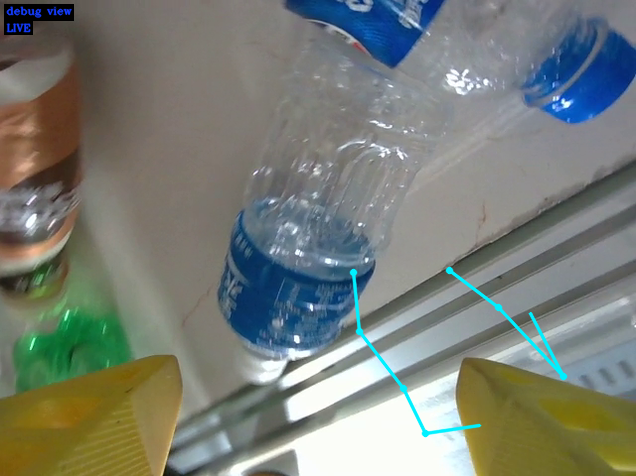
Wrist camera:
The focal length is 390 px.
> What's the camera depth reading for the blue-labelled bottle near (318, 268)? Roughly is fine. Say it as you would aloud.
fifteen centimetres
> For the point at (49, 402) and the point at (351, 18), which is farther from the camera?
the point at (351, 18)
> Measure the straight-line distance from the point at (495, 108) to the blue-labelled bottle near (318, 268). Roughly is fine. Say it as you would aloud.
ten centimetres
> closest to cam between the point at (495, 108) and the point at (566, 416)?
the point at (566, 416)
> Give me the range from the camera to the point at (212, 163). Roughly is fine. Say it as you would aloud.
twenty centimetres
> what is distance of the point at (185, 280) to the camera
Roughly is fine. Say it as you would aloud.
twenty-three centimetres
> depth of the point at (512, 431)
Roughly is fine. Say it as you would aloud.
seven centimetres
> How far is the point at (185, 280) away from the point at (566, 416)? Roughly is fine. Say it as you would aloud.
twenty-one centimetres
